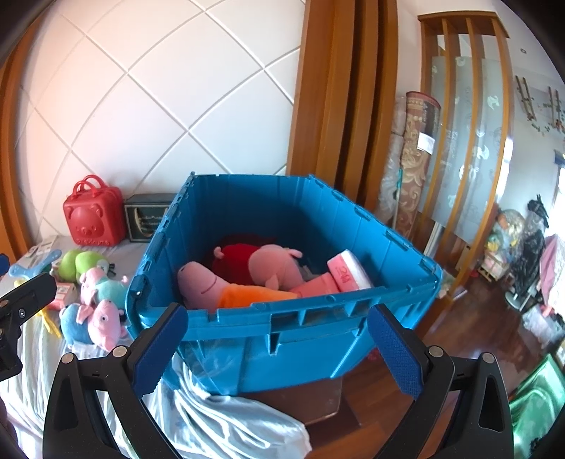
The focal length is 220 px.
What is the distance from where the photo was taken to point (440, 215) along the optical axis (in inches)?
42.65

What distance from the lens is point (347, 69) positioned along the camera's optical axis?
0.655 m

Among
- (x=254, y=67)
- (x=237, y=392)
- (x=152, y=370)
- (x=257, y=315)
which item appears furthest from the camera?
(x=254, y=67)

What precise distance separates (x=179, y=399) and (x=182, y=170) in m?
0.827

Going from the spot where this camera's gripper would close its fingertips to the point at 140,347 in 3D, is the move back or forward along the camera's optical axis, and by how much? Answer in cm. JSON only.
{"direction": "back", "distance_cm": 6.4}

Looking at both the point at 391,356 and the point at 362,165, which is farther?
the point at 362,165

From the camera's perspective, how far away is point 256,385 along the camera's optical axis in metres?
0.328

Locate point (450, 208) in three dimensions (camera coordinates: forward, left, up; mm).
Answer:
(996, -1034, 194)

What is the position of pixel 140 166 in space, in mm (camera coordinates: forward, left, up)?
(750, 582, 318)

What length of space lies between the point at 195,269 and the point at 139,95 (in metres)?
0.831

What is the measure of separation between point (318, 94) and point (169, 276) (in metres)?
0.848

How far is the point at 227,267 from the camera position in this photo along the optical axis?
0.440 m

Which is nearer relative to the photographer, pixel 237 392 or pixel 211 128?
pixel 237 392

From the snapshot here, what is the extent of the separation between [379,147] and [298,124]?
0.410 m

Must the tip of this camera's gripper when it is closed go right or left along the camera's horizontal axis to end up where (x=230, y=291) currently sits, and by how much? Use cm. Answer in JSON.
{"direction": "left", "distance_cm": 6.6}

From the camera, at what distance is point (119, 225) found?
70.0 centimetres

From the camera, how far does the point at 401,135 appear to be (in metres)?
0.922

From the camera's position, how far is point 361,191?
3.336 ft

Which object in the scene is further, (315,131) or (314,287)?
(315,131)

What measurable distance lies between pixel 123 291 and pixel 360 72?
3.832ft

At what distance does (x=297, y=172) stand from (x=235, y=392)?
2.661 feet

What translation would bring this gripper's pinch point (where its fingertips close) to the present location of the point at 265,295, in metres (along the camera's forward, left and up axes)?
(0.153, 0.019, -0.035)

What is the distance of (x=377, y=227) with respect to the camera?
390mm

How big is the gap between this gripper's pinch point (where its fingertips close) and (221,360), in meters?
0.175

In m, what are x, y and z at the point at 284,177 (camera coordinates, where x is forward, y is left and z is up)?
(0.700, -0.021, 0.209)

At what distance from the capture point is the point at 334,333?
0.235 meters

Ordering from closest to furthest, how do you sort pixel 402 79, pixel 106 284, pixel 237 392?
pixel 237 392
pixel 106 284
pixel 402 79
